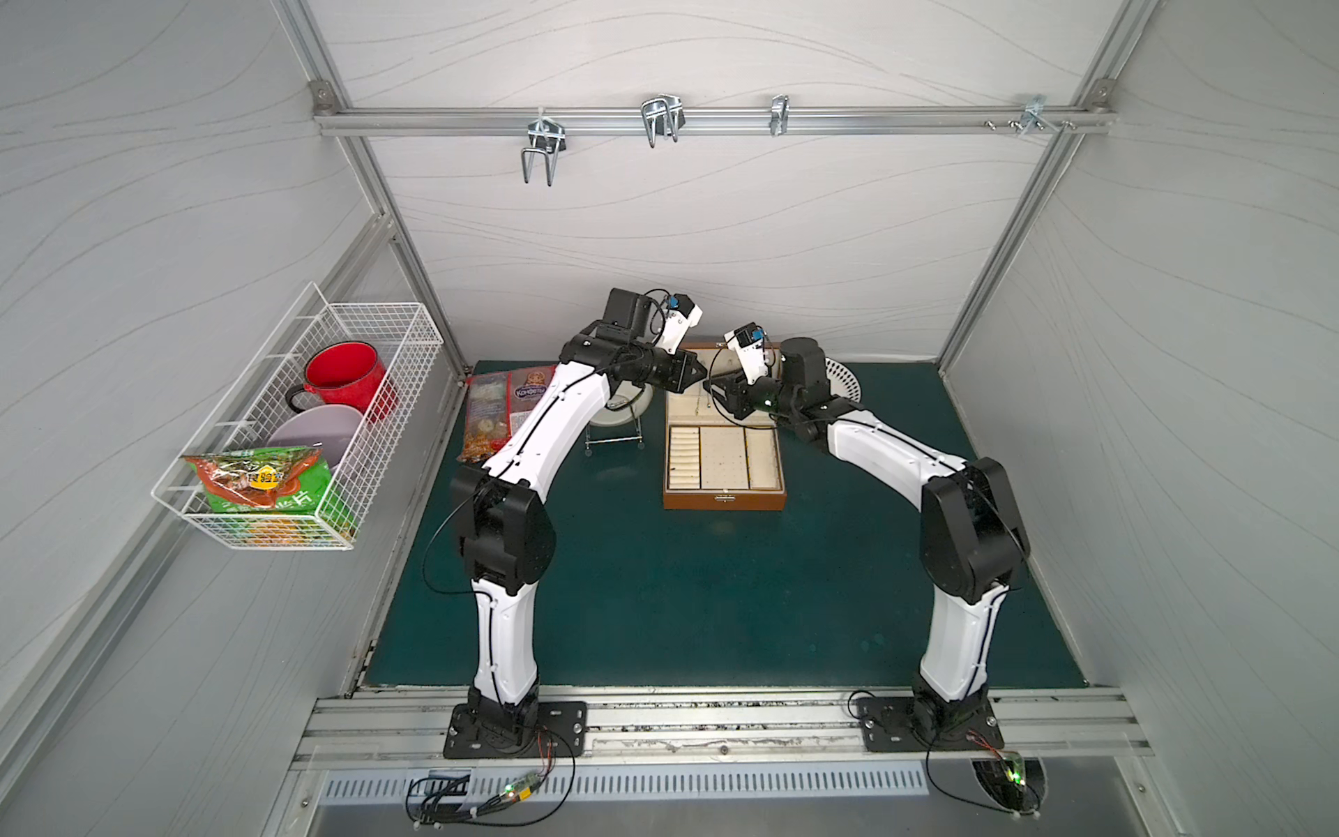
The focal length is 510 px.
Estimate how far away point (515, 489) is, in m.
0.519
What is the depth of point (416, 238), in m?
1.008
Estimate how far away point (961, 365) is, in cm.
122.7
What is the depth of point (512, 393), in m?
1.110
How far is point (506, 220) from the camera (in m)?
0.988
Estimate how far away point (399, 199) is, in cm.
94.3
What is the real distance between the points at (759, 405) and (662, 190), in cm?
44.5
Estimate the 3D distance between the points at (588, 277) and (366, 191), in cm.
41.3
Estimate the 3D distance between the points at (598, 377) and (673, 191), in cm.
49.5
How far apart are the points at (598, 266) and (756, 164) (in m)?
0.373
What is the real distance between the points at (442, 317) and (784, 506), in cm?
84.1
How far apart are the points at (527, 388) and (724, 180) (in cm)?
58.6
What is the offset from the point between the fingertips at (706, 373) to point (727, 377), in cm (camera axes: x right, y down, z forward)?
3.1, 0.9, -3.4
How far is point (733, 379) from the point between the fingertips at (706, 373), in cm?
5.9
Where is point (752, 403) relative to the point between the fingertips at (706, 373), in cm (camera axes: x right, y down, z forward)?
7.1, 5.1, -3.9
